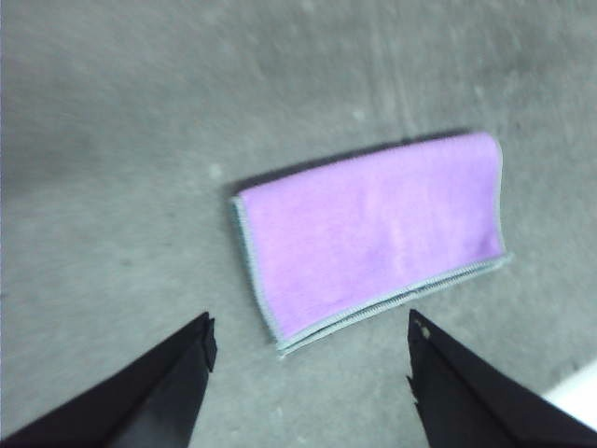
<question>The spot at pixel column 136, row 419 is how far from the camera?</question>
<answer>7.7 centimetres.</answer>
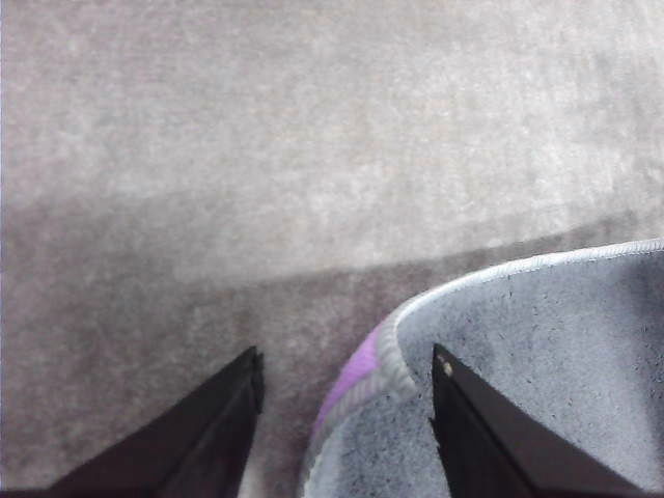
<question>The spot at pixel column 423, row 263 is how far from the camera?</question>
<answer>17.1 centimetres.</answer>
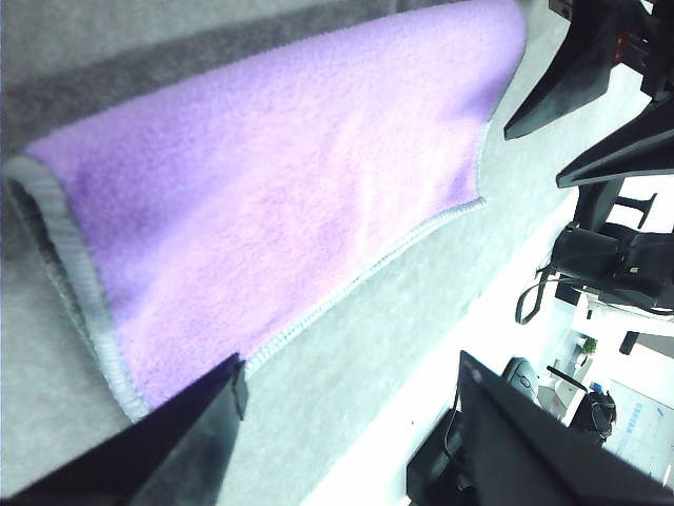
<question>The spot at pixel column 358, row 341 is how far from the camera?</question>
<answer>28.5 centimetres.</answer>
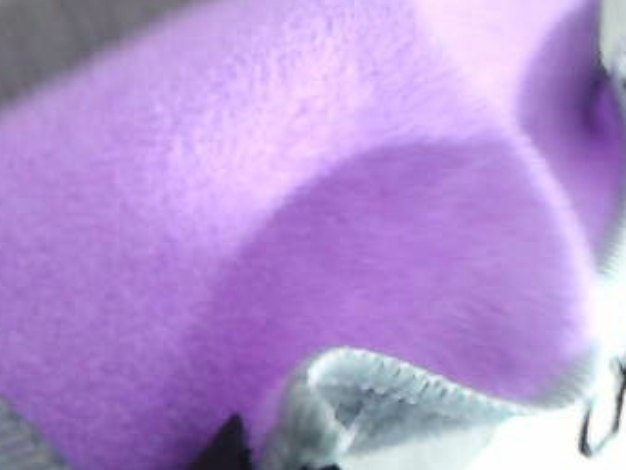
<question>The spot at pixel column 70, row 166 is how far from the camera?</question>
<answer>15.1 centimetres.</answer>
